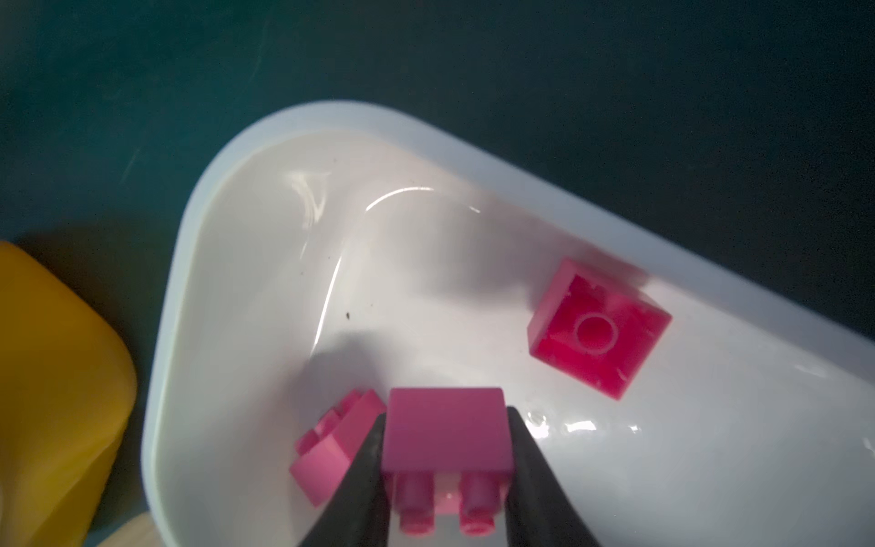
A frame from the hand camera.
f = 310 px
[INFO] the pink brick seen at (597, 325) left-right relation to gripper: right
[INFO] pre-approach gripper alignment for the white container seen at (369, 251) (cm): 3 left, 3 up
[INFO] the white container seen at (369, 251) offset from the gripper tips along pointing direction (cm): 6
